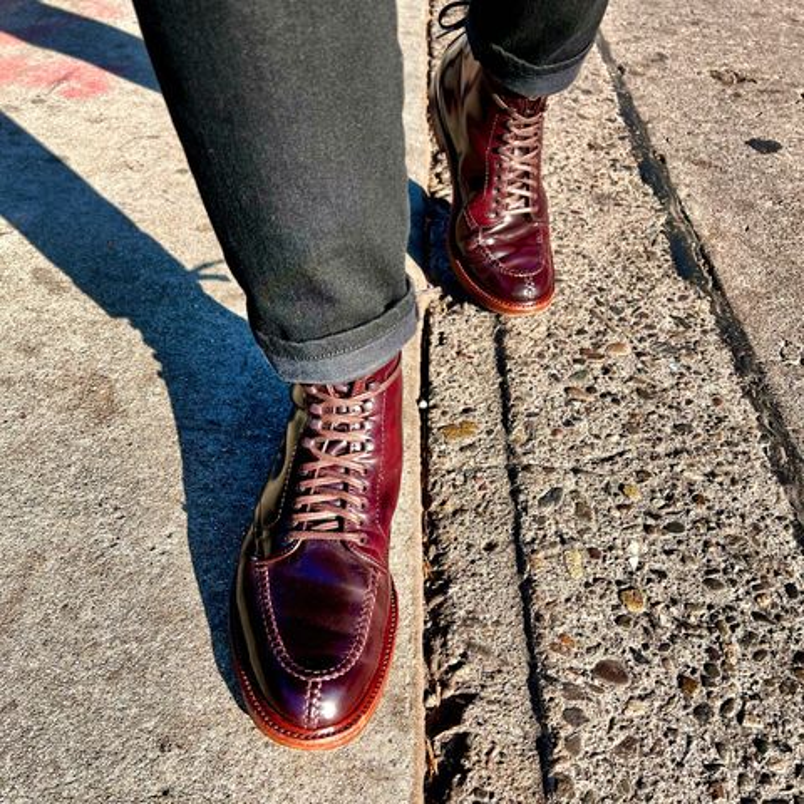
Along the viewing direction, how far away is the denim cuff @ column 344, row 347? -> ~5.2 ft.
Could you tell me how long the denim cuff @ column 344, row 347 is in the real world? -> ~0.6 ft.
